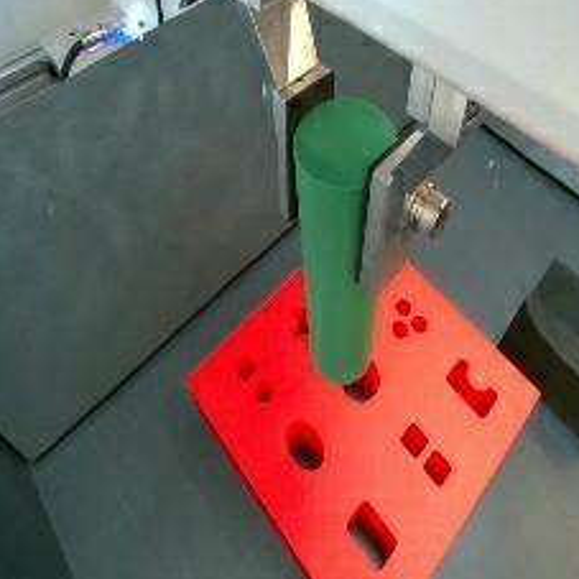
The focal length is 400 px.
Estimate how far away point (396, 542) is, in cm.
30.7
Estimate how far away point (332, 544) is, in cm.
30.4
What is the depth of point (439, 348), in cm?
37.6
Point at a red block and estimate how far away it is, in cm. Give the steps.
Location: (251, 406)
Opposite edges: (274, 525), (472, 326)
Span in pixels = √((472 - 274)² + (525 - 326)²) = 281 px
Physical span ≈ 22.9 cm
Depth = focal length × physical span / span in pixels = 400 × 22.9 / 281 = 32.6 cm
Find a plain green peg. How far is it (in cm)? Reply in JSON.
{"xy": [335, 253], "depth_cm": 13.4}
